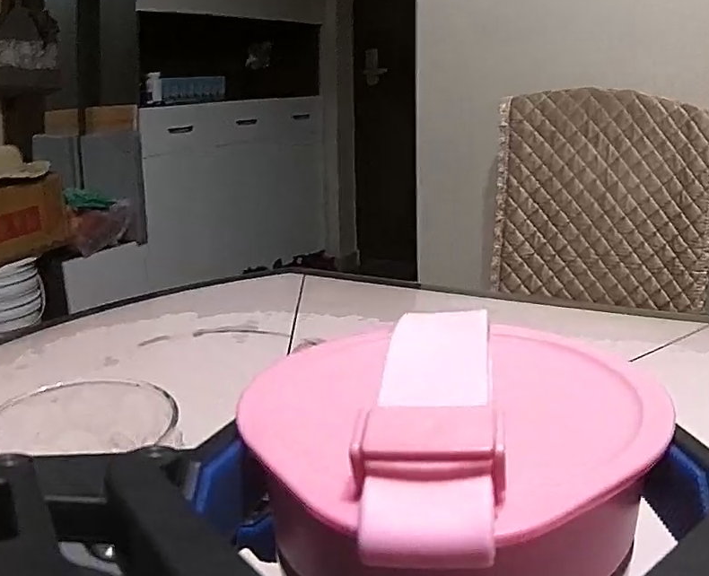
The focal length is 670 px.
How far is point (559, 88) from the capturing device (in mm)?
1265

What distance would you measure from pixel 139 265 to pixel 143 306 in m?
1.763

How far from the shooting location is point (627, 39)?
3.806 feet

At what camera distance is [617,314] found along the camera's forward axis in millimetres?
572

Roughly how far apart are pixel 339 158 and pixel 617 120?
219.8 centimetres

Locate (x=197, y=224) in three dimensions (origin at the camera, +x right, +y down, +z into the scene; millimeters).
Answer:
(-605, -237, 2517)

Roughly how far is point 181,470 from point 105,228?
90.01 inches

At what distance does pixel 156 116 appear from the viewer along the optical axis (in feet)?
7.488

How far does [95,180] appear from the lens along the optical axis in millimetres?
2354

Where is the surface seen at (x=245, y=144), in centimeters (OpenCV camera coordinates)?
(-45.8, -58.2, 269.4)

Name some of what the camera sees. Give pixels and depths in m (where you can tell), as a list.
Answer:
- empty clear glass (78, 421)
- quilted chair (608, 196): 1.134 m

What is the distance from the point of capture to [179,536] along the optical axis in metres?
0.075

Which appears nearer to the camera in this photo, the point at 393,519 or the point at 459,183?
the point at 393,519

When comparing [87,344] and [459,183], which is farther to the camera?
[459,183]

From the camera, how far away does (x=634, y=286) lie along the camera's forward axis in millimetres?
1134

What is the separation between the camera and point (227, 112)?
2579 mm

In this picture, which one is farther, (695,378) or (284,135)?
(284,135)

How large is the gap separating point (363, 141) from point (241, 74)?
2.259 ft
